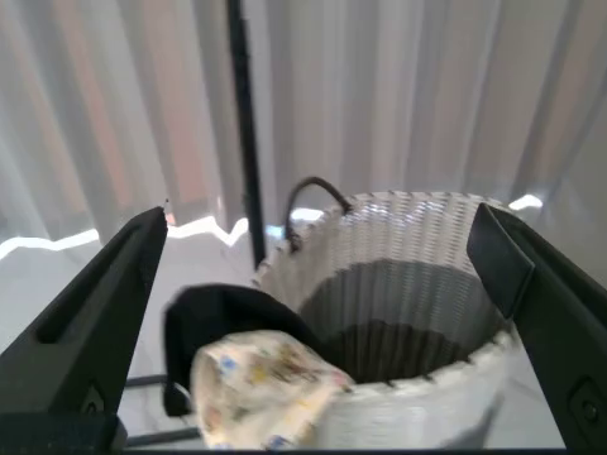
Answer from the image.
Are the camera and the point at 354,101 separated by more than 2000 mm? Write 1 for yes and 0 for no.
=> 0
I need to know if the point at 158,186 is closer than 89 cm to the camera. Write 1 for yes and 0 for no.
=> 0
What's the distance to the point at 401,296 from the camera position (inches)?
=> 32.4 in
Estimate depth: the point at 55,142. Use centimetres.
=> 105.0 cm
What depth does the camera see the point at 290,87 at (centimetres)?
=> 107.1 cm
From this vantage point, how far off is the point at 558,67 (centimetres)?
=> 113.1 cm
